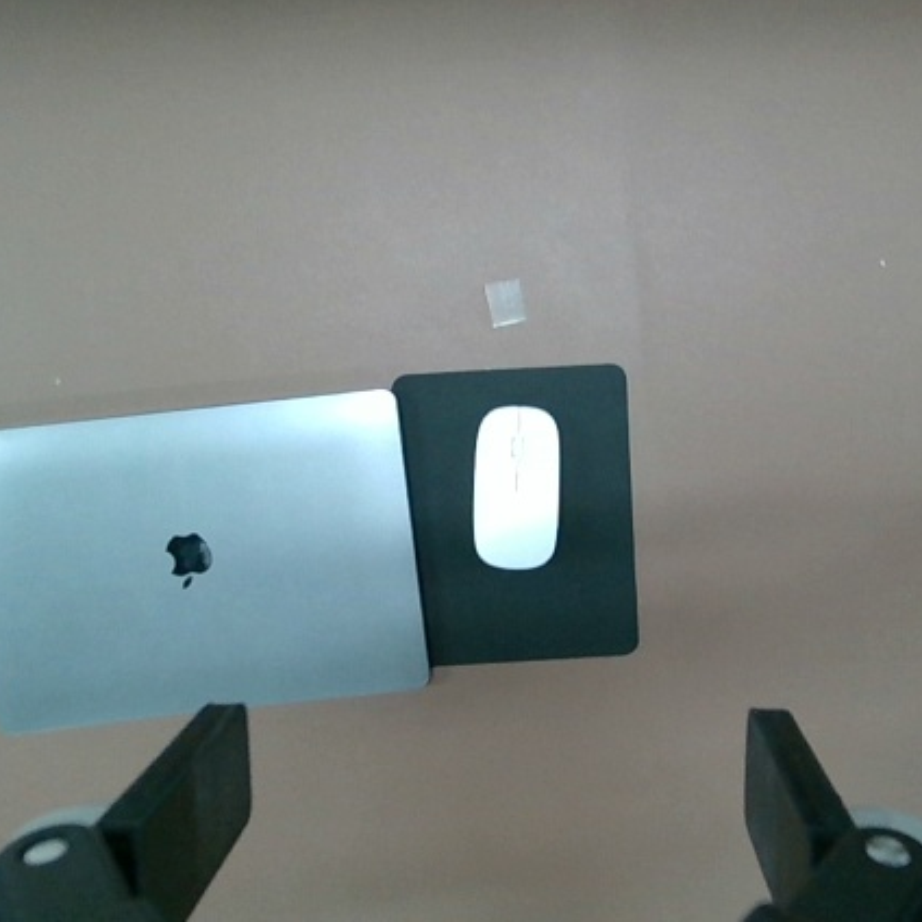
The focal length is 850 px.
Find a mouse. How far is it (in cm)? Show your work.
Pixel: (518, 438)
Endpoints: (513, 569), (518, 408)
Span in the image = sqrt((518 - 513)**2 + (569 - 408)**2) = 161 px
Real span ~ 11.3 cm
Distance from the camera = focal length * real span / span in the image = 850 * 11.3 / 161 = 59.7 cm
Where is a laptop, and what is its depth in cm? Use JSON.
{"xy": [177, 562], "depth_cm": 57.7}
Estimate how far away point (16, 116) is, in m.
0.567
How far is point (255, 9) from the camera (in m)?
0.566
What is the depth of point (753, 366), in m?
0.592
